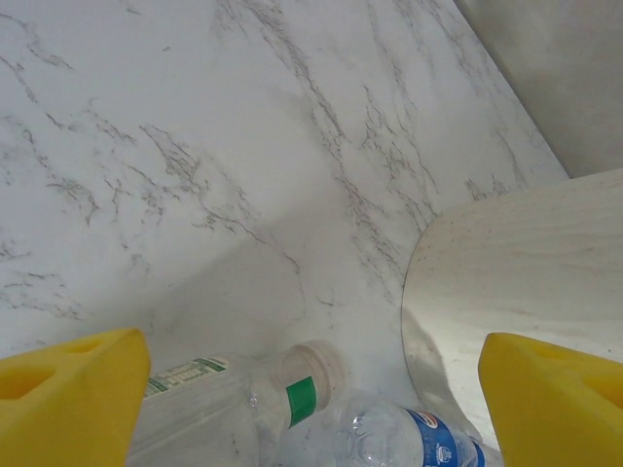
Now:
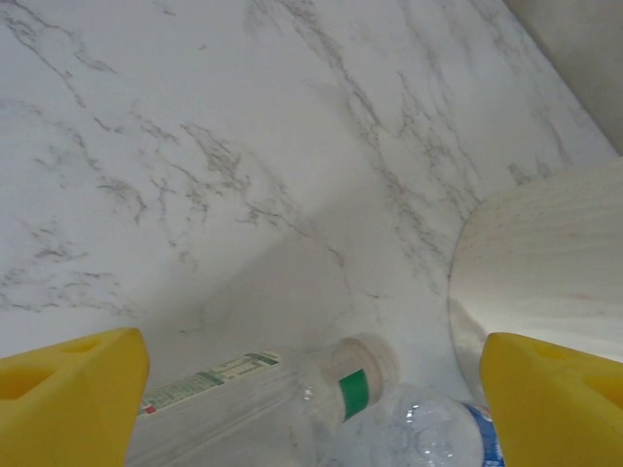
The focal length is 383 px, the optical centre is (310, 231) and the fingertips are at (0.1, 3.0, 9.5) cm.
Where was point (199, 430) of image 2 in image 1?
[143, 435]
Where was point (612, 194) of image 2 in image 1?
[553, 216]
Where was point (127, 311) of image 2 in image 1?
[72, 314]
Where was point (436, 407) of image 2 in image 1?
[381, 413]
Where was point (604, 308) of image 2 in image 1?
[538, 323]
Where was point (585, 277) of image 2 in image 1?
[524, 293]
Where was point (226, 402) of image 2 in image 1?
[171, 407]
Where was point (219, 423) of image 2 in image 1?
[161, 430]
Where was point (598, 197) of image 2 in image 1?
[541, 218]
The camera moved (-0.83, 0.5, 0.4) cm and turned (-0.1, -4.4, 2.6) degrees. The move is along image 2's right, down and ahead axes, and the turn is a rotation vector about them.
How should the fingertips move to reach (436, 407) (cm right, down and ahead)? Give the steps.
Same point in image 1: (381, 413)
Lens distortion: small
With the camera's turn undone = (381, 413) rotated by (0.1, 4.4, -2.6) degrees = (420, 411)
Disparity in x = 420 - 436 = -16 px
Pixels from centre = 420 - 310 = 110 px
Depth = (focal length * move right - pixels from centre * move ahead) / disparity = (383 * (-0.83) - 110 * 0.4) / (-16) = (-317.89 - 44) / (-16) = -361.89 / (-16) = 22.6 cm
Right of the camera = (x - centre x) * depth / focal length = (436 - 310) * 22.6 / 383 = 7.4 cm
Down from the camera = (y - centre y) * depth / focal length = (407 - 231) * 22.6 / 383 = 10.4 cm
From the fingertips = (right, down, depth) - fingertips = (7.4, 10.4, 22.6) - (0.1, 3.0, 9.5) = (7.3, 7.4, 13.1) cm
Would closing now pinch that exact spot? no
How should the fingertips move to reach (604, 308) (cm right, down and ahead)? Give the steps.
Same point in image 1: (538, 323)
Lens distortion: small
With the camera's turn undone = (538, 323) rotated by (0.1, 4.4, -2.6) degrees = (584, 315)
Disparity in x = 584 - 604 = -20 px
Pixels from centre = 584 - 310 = 274 px
Depth = (focal length * move right - pixels from centre * move ahead) / disparity = (383 * (-0.83) - 274 * 0.4) / (-20) = (-317.89 - 109.6) / (-20) = -427.49 / (-20) = 21.4 cm
Right of the camera ≈ 16.7 cm
Down from the camera ≈ 4.4 cm
From the fingertips = (right, down, depth) - fingertips = (16.7, 4.4, 21.4) - (0.1, 3.0, 9.5) = (16.6, 1.4, 11.9) cm
Would closing now pinch that exact spot? no
